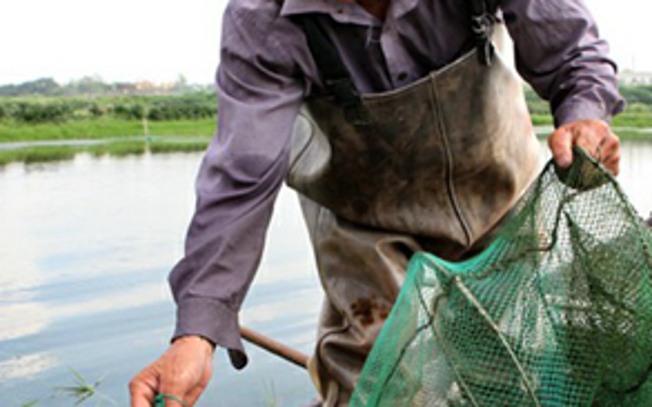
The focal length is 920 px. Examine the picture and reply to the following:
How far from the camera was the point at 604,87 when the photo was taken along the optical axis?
8.14ft

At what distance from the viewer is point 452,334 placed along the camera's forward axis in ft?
6.98

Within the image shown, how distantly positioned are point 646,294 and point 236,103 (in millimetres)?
1111

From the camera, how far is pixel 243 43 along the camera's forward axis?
2.44 metres

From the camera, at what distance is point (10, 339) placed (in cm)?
567

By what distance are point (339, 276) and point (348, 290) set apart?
0.05 metres

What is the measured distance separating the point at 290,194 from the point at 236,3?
1031cm

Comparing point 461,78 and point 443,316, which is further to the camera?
point 461,78

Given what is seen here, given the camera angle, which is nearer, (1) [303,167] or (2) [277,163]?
(2) [277,163]

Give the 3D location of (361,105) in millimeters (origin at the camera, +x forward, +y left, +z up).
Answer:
(2605, -101, 276)

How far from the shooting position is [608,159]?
7.44ft

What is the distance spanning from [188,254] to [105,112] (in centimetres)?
2958

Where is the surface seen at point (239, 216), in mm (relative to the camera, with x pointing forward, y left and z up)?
(2285, 214, -33)

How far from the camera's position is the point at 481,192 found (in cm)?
291

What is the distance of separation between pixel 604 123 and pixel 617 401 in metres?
0.71

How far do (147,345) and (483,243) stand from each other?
10.3ft

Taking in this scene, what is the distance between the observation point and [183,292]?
223 centimetres

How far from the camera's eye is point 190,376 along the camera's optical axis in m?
2.09

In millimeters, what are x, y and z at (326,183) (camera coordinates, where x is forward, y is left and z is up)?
(2868, -1, 62)

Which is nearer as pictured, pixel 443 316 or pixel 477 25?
pixel 443 316

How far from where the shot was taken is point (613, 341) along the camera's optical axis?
7.34 ft
